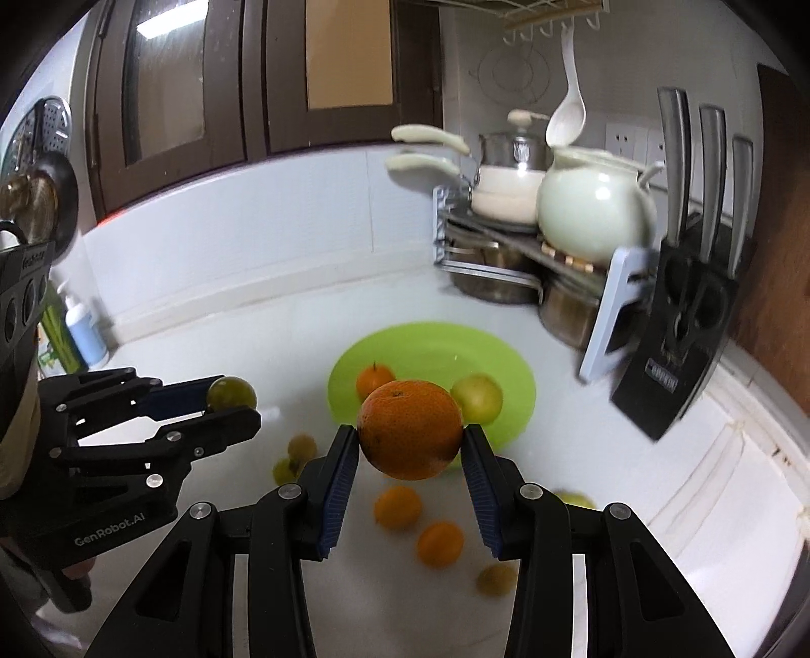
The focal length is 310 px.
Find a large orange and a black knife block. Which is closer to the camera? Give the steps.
Large orange: pixel (409, 423), depth ≈ 10.5 cm
Black knife block: pixel (673, 362), depth ≈ 22.6 cm
Comparison: 10.5 < 22.6
Closer to the camera: large orange
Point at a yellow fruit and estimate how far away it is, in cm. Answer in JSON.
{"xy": [398, 508], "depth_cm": 20.5}
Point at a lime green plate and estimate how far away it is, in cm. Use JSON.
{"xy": [440, 353], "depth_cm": 38.8}
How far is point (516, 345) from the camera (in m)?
0.405
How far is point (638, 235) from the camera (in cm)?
24.7
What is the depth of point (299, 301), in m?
0.530
